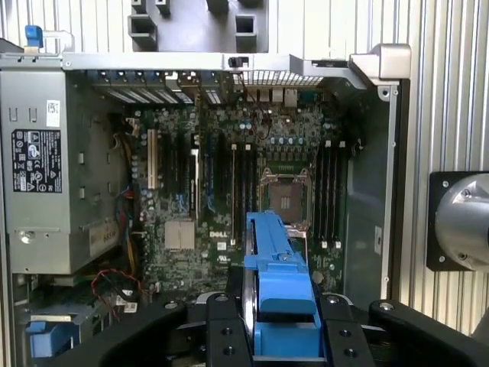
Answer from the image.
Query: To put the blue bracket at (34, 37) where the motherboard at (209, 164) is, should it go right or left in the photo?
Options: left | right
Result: right
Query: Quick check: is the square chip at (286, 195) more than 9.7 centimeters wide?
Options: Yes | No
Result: No
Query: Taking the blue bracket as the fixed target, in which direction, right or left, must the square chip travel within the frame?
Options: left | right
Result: left
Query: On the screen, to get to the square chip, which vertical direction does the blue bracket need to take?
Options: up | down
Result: down
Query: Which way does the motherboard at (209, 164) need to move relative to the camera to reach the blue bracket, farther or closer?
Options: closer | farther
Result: closer
